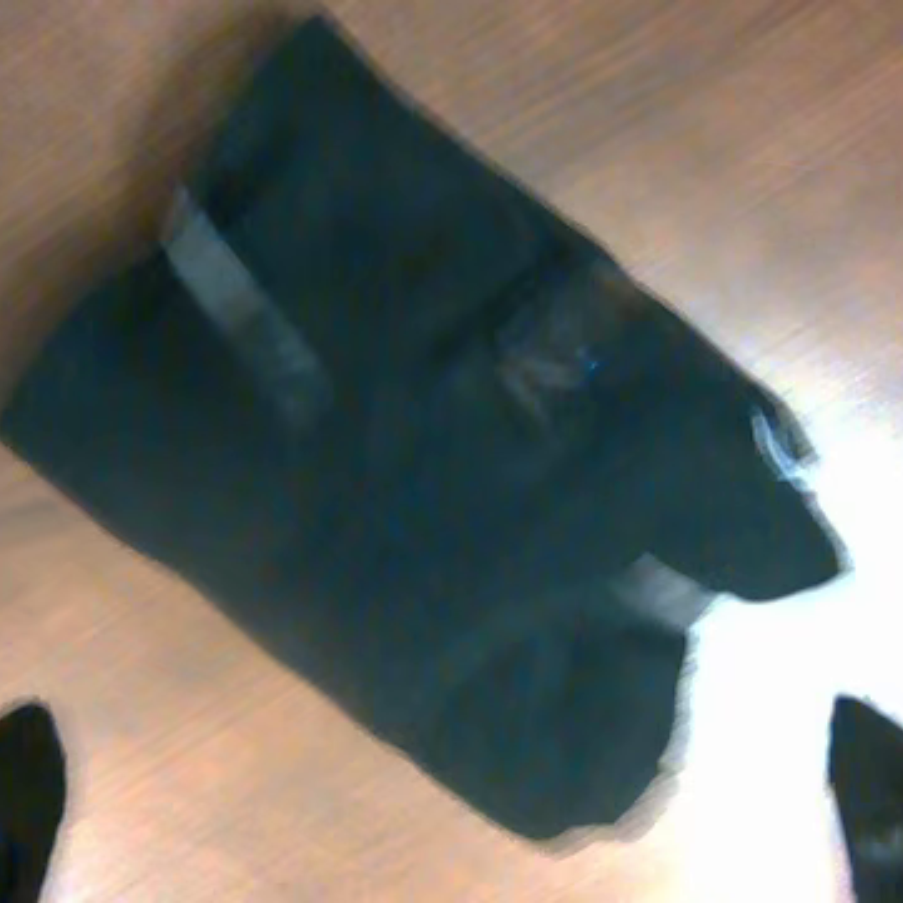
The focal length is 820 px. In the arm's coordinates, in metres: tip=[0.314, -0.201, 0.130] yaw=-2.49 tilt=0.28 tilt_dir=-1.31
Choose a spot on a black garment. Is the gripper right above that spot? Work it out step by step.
Black garment: at (372, 405)
Where the gripper would land: (360, 511)
Gap right in the picture ≈ 0.003 m
Gap up in the picture ≈ 0.027 m
Picture right, in the arm's axes = (cos(yaw), sin(yaw)) = (cos(-2.49), sin(-2.49)) = (-0.795, -0.606)
Picture up, in the arm's axes = (-sin(yaw), cos(yaw)) = (0.606, -0.795)
Move = gap right * picture right + gap up * picture up = 0.003 * (-0.795, -0.606) + 0.027 * (0.606, -0.795) = (0.014, -0.023) m
Goal = tip + move = (0.314, -0.201) + (0.014, -0.023) = (0.328, -0.224) m
Length of the move = sqrt(0.014^2 + (-0.023)^2) = 0.027 m
Lined up (within 0.02 m)? 0.027 >= 0.02, so no
